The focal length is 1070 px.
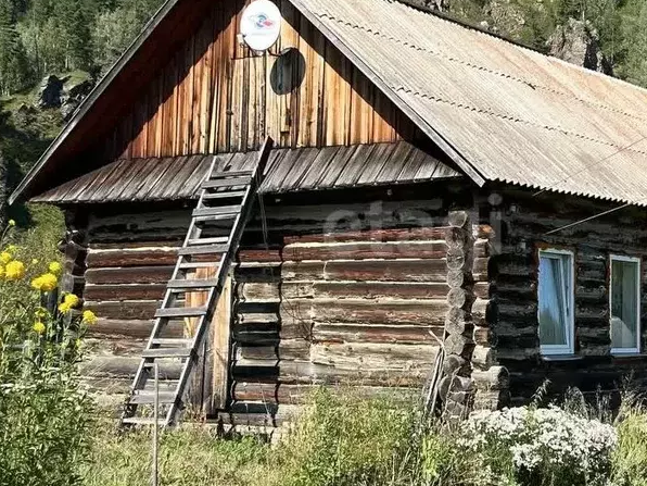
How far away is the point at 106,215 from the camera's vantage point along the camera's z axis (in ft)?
53.5

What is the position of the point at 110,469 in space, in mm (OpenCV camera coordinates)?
(-1741, 1852, 8945)

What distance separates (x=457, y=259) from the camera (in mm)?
12786

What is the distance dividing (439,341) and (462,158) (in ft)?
7.94

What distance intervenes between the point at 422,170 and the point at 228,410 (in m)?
4.37

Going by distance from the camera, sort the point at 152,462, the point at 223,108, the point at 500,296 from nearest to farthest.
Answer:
1. the point at 152,462
2. the point at 500,296
3. the point at 223,108

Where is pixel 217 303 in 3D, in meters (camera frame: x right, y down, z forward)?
(-1.42, 0.82, 14.56)

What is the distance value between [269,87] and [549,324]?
16.6 ft

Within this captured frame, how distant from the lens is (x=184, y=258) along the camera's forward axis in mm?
14643

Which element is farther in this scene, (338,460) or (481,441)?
(481,441)

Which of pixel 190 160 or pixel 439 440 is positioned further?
pixel 190 160

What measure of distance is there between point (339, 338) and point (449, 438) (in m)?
3.43

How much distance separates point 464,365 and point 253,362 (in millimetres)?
3280

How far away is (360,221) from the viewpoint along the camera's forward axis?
45.7ft

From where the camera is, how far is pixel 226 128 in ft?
50.4

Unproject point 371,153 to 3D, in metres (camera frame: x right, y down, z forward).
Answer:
(0.62, -1.14, 13.59)

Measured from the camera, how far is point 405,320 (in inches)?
529

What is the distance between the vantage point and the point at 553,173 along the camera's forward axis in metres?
13.4

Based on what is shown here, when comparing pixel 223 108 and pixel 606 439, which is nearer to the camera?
pixel 606 439

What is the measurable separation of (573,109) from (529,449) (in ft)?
29.5

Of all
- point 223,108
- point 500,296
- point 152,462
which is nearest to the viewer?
point 152,462

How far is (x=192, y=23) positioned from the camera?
1574cm

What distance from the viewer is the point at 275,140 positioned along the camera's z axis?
14800 mm
